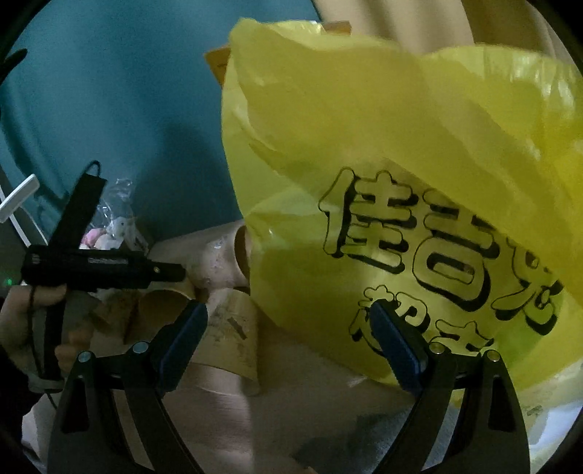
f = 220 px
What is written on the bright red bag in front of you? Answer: The bag is yellow, not red; its lettering is black.
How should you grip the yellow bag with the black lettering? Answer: Pinch a loose fold of it gently so that the thin material doesn't tear.
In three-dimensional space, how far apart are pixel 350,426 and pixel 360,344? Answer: 6.8 centimetres
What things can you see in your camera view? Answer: A yellow printed bag, brown cylindrical objects, a dark handheld device, a hand, clear crinkled plastic, black gripper fingers.
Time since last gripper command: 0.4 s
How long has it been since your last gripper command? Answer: It has been 0.4 s since the last gripper command.
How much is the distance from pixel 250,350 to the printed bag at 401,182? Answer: 15.7 centimetres
